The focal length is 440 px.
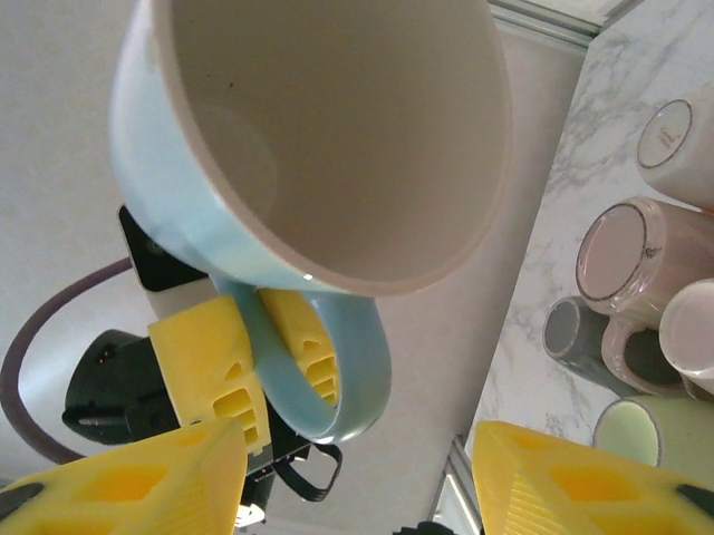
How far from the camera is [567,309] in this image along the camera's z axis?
0.365m

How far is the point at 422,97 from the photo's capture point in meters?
0.112

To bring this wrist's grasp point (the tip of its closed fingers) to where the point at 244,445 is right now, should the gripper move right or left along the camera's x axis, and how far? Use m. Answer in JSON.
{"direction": "left", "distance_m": 0.024}

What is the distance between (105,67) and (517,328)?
0.765 meters

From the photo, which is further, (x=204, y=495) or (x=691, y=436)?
(x=691, y=436)

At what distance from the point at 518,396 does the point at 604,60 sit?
0.504 m

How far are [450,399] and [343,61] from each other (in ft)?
2.448

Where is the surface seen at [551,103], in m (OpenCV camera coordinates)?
(0.337, -0.291, 0.754)

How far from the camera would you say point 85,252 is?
71.1cm

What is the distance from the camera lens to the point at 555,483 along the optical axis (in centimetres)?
6.5

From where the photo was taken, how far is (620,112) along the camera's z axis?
557mm

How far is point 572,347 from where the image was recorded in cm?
34.4

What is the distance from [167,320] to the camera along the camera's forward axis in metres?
0.128

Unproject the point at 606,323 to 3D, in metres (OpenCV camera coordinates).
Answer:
(0.189, 0.040, 0.330)

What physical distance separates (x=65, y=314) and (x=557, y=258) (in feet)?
2.548

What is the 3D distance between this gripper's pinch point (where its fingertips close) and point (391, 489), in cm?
79.3

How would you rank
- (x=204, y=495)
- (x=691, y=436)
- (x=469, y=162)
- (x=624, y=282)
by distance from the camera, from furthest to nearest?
(x=624, y=282) → (x=691, y=436) → (x=469, y=162) → (x=204, y=495)

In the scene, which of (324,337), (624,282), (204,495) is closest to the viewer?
(204,495)

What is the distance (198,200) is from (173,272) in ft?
0.452

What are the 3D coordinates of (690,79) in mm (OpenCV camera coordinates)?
(344, -198, 449)

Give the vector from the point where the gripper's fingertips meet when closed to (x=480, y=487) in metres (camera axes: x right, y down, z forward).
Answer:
(0.024, 0.008, -0.005)

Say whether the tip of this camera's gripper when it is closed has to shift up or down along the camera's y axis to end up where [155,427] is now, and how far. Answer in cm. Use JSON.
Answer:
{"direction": "down", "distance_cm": 2.7}

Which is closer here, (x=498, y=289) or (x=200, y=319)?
(x=200, y=319)

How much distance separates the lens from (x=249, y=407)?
0.130 metres

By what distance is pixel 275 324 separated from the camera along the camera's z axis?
125 mm

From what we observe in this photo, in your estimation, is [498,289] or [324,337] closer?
[324,337]

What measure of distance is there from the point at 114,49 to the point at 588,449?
0.834 m
